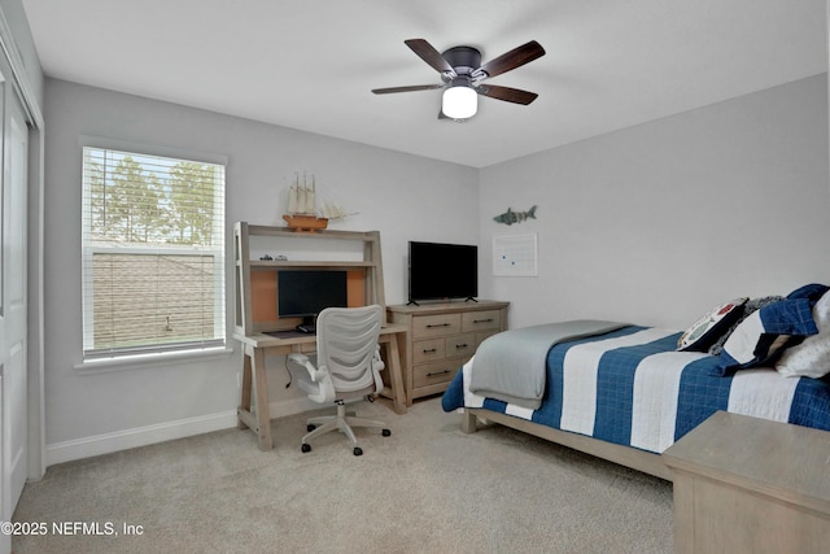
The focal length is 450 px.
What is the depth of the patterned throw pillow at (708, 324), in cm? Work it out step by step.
Opposite edges: (686, 351), (741, 297)
Physical span: about 42.8 cm
Span in pixels = sqrt((741 - 686)^2 + (351 - 297)^2) = 77 px
Depth = focal length * physical span / span in pixels = 450 * 42.8 / 77 = 250.1 cm
